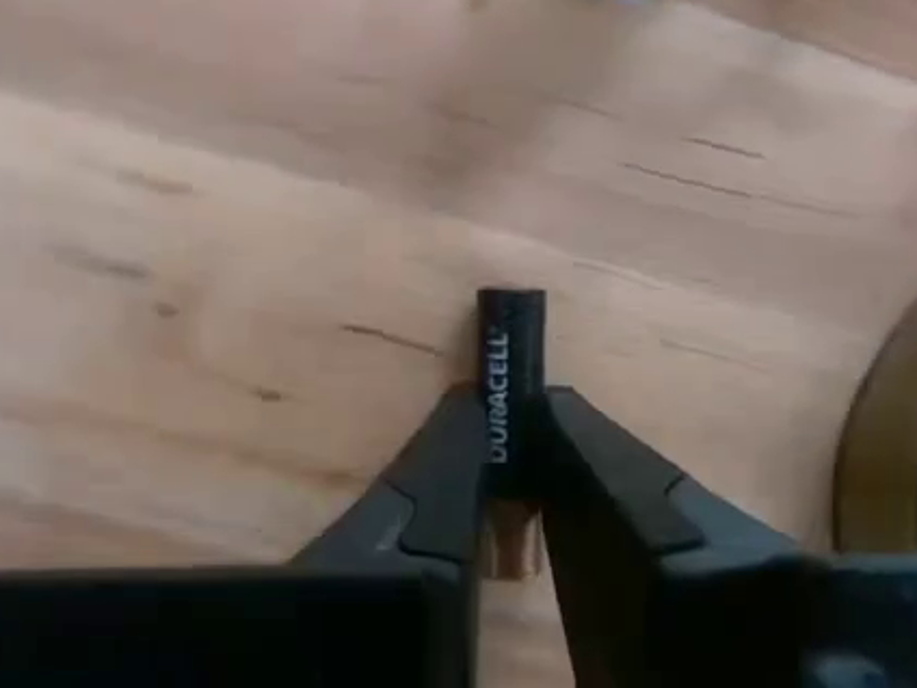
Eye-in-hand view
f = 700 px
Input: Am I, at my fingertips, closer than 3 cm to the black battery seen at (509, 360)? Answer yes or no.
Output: yes
